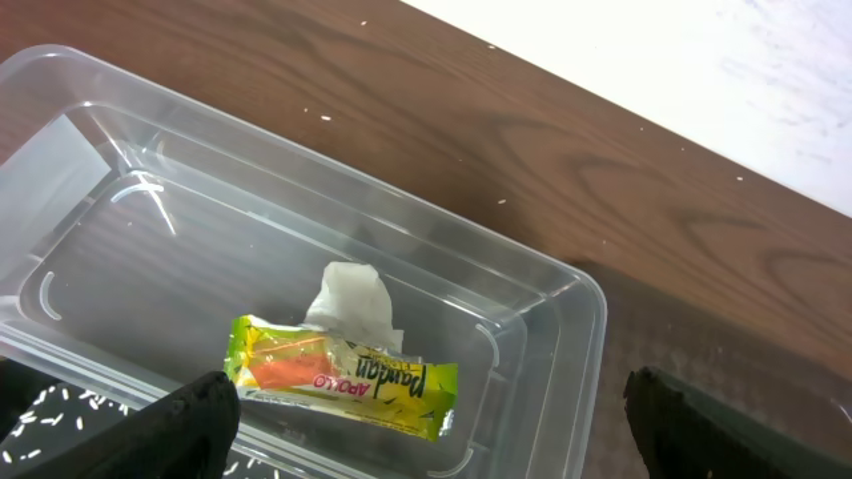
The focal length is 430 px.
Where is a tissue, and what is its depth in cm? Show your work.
Pixel: (354, 298)
Edges: (350, 339), (374, 267)
Size in pixels = sqrt((374 - 350)**2 + (339 - 267)**2) = 76 px
True size ~ 4.6 cm
Distance from the camera = focal length * true size / size in pixels = 430 * 4.6 / 76 = 26.0 cm
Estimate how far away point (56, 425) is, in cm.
23.6
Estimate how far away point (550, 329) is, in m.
0.265
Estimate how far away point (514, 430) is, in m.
0.267
